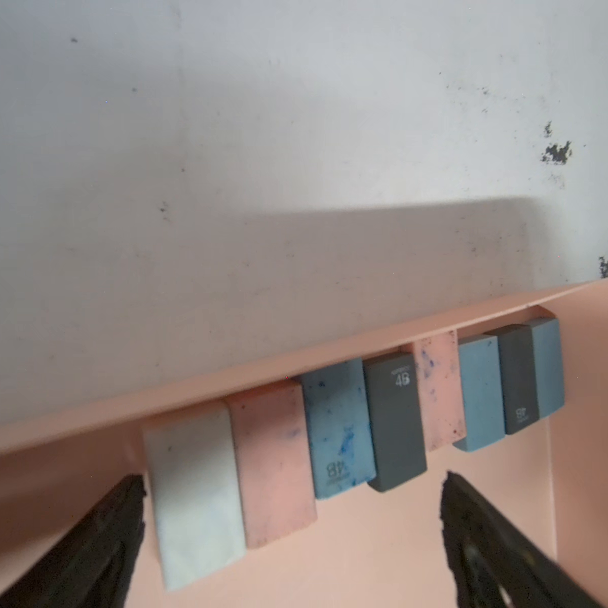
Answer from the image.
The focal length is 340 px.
**In the camera's view, which way, right or left, should the black eraser at 517,357 be pushed to move it away from the gripper?**
right

**If the black eraser at 517,357 were slid right in the camera's view with the gripper held still, would the two get closer?**
no

